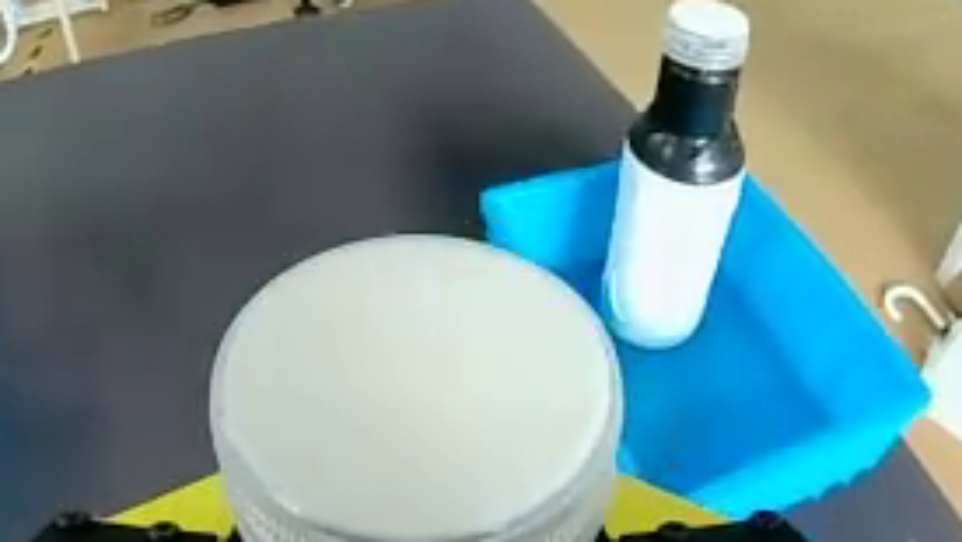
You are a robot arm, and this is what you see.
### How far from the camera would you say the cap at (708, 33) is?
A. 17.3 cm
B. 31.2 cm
B.

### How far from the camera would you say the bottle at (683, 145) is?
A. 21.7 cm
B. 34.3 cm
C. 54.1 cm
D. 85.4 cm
B.

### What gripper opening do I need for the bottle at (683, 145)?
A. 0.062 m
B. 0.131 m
A.

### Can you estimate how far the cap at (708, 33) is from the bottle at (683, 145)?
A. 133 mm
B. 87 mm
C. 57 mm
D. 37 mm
C.

